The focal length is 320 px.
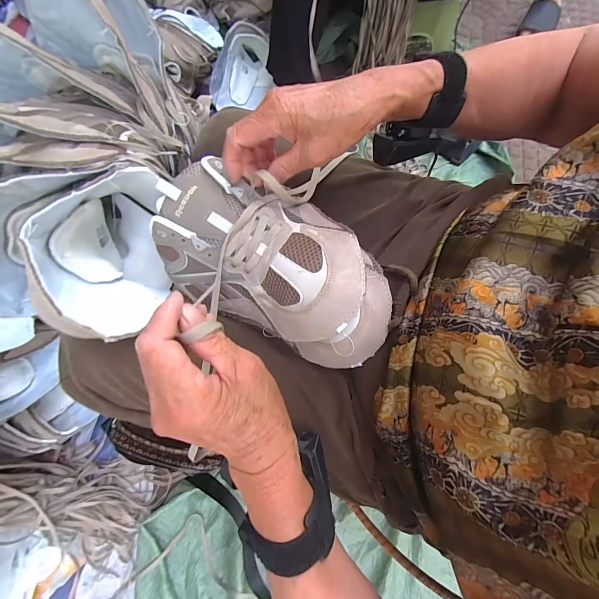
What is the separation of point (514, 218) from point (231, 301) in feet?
0.82

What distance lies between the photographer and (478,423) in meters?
0.19

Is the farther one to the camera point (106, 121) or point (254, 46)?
point (254, 46)

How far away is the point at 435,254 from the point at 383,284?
0.171 ft

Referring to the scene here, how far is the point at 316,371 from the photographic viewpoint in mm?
327

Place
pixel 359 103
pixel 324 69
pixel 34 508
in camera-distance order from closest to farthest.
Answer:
pixel 359 103 < pixel 34 508 < pixel 324 69

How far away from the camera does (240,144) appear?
0.883 ft

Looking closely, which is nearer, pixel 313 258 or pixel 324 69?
pixel 313 258

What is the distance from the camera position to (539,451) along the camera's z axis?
0.17 m

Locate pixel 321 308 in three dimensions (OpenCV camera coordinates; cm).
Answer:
(1.8, 0.7, 25.7)

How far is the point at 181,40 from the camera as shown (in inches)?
31.17

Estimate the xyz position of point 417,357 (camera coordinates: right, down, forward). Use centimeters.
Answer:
(9.5, 4.6, 25.8)

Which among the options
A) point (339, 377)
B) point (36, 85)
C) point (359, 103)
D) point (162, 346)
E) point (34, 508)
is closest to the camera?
point (162, 346)

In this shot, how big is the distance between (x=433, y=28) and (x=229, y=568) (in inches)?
54.69

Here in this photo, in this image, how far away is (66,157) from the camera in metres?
0.30

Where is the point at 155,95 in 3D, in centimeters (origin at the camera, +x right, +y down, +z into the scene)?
(-17.0, -24.1, 37.8)

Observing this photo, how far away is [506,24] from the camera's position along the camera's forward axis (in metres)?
1.11

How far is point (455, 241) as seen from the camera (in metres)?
0.28

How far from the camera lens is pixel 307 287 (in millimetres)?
260

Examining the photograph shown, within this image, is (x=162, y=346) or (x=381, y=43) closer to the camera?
(x=162, y=346)

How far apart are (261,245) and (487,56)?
0.25 metres

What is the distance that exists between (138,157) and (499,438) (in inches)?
15.64

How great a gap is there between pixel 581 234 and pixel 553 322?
5.8cm
